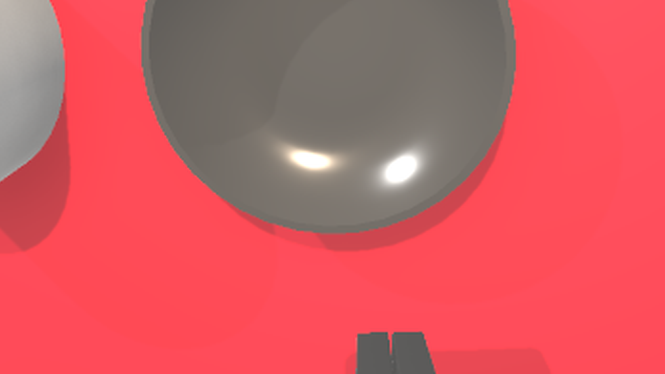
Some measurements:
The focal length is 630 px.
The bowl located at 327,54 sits 8.2 in from the camera.
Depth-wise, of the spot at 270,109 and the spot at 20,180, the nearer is the spot at 270,109.
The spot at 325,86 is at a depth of 8.4 in.
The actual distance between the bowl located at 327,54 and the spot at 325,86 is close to 0.4 in.
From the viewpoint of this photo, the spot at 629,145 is 8.2 in away.
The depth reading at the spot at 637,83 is 7.8 in.
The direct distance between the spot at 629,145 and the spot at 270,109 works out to 5.0 in.
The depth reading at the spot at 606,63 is 7.8 in.
